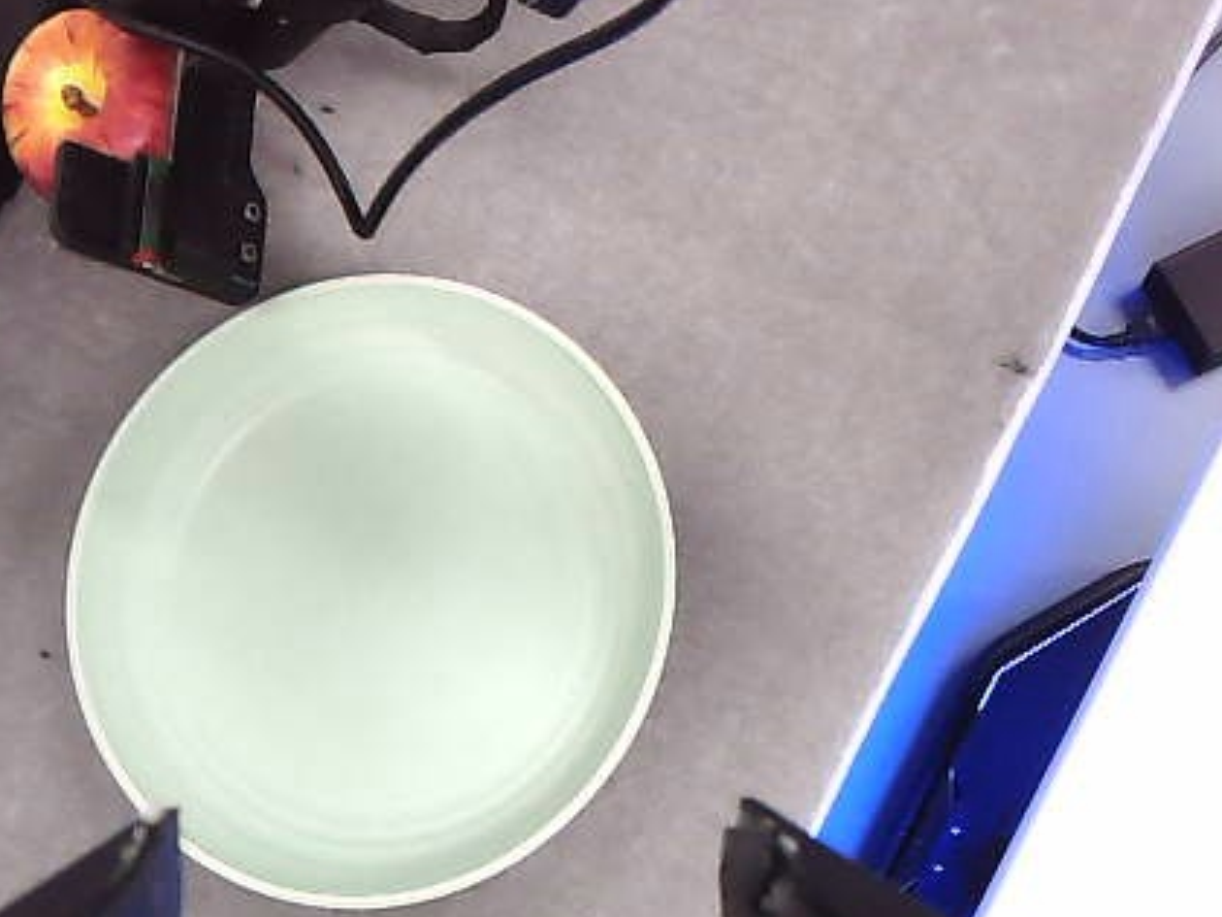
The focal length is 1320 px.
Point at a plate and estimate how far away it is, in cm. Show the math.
Pixel: (370, 580)
Edges: (370, 278), (370, 906)
Size in pixels = 906 - 278 = 628 px
Actual size ≈ 19.9 cm
Distance from the camera = focal length · actual size / size in pixels = 1320 · 19.9 / 628 = 41.8 cm
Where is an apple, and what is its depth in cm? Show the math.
Pixel: (88, 82)
Edges: (3, 123), (176, 62)
Size in pixels = √((176 - 3)² + (123 - 62)²) = 183 px
Actual size ≈ 6.0 cm
Distance from the camera = focal length · actual size / size in pixels = 1320 · 6.0 / 183 = 43.3 cm
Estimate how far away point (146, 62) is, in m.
0.413
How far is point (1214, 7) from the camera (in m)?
0.398
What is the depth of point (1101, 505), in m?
1.065
